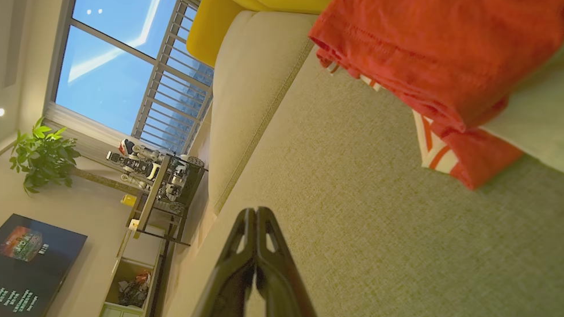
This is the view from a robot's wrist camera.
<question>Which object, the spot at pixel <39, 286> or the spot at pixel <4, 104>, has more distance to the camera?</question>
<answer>Comparing the spot at pixel <39, 286> with the spot at pixel <4, 104>, the object at greater depth is the spot at pixel <4, 104>.</answer>
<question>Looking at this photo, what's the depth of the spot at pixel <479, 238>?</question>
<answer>From the viewpoint of this photo, the spot at pixel <479, 238> is 14 centimetres away.</answer>
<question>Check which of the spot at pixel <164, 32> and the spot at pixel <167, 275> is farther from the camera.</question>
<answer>When the spot at pixel <164, 32> and the spot at pixel <167, 275> are compared by camera distance, the farther is the spot at pixel <164, 32>.</answer>
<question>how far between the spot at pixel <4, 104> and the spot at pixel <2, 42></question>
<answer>The Euclidean distance from the spot at pixel <4, 104> to the spot at pixel <2, 42> measures 76 centimetres.</answer>
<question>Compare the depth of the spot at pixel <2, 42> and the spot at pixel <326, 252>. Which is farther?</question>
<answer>Of the spot at pixel <2, 42> and the spot at pixel <326, 252>, the more distant from the viewpoint is the spot at pixel <2, 42>.</answer>
